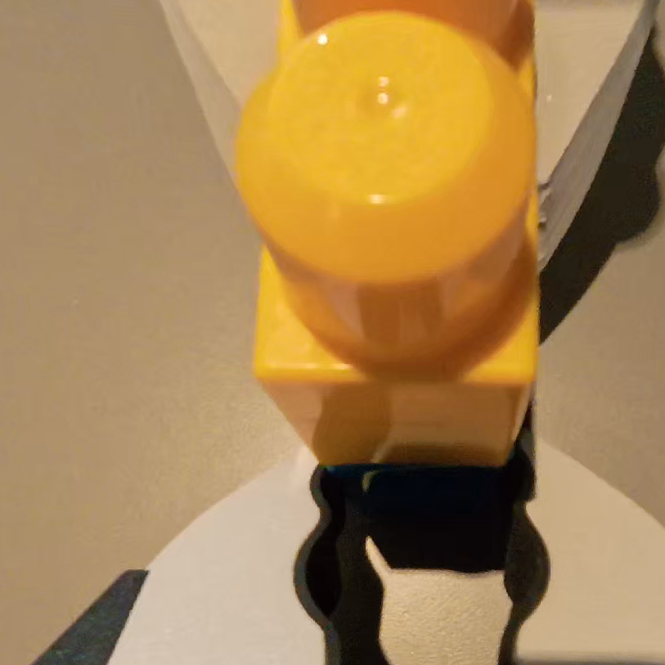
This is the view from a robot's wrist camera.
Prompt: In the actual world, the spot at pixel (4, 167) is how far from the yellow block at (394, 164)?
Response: 16.3 centimetres.

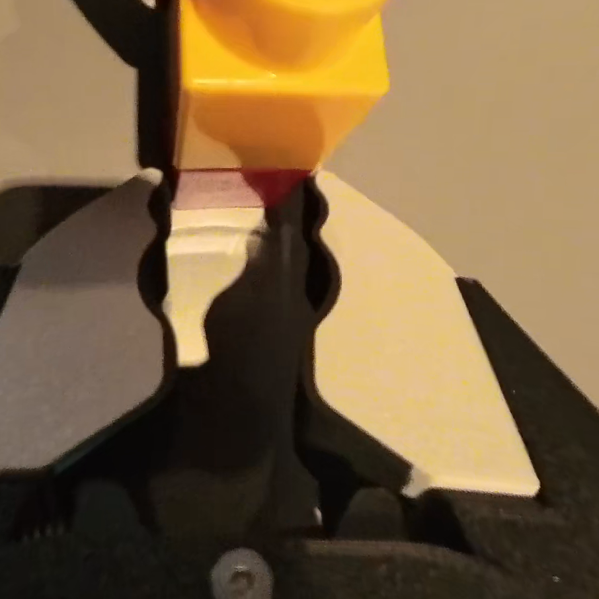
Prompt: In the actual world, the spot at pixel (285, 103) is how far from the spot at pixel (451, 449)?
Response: 5.1 centimetres.

